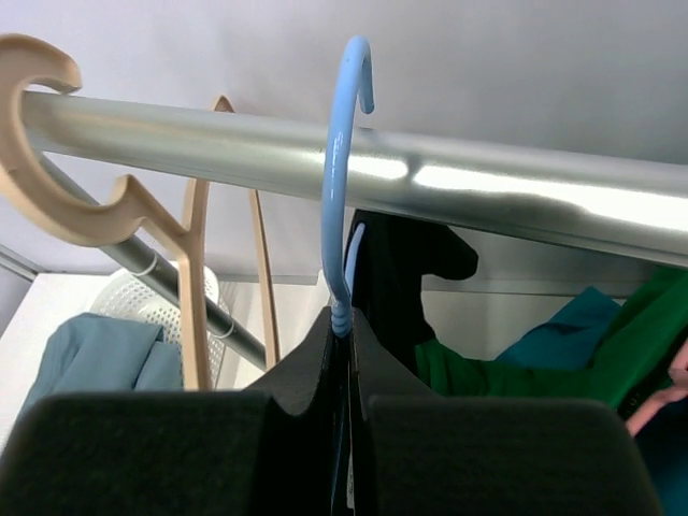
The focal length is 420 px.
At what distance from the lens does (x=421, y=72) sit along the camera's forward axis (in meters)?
0.340

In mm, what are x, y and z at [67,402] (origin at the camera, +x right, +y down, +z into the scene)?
(-23, 12, 34)

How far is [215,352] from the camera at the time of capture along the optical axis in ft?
2.037

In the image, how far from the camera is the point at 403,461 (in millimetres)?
31

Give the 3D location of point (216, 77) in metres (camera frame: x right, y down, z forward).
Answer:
(-0.119, -0.164, 0.375)

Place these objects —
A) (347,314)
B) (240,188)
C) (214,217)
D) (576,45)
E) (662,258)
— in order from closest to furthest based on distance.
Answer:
(662,258)
(347,314)
(576,45)
(240,188)
(214,217)

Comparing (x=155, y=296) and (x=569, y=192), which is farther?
(x=155, y=296)

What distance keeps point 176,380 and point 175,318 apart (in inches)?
5.60

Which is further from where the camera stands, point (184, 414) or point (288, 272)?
point (288, 272)

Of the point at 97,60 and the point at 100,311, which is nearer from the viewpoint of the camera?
the point at 97,60

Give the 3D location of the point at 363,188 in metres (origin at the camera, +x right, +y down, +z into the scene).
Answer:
(0.004, -0.018, 0.103)

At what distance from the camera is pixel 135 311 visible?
0.733 m

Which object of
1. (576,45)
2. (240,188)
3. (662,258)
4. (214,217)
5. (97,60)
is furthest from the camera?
(214,217)

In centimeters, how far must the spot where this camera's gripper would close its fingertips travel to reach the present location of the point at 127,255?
17.4

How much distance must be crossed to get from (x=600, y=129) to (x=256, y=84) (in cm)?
30.6

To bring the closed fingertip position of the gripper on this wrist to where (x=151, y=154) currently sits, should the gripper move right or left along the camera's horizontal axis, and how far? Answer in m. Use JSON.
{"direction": "left", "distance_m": 0.055}

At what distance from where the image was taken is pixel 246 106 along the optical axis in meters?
0.400

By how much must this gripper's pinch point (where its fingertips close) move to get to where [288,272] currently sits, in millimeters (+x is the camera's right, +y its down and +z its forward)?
(-100, 3, 559)

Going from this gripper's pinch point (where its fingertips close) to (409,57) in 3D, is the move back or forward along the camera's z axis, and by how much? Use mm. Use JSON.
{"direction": "forward", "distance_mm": 180}

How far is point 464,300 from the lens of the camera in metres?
0.616

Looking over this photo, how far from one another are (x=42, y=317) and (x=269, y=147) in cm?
91.7

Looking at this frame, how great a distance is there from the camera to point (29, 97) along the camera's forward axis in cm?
13.7

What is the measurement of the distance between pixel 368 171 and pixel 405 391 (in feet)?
0.170

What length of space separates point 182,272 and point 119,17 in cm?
25.9

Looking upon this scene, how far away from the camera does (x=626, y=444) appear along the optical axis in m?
0.032

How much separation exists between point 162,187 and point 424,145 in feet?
1.696

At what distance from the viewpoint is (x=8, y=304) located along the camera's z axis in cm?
84.0
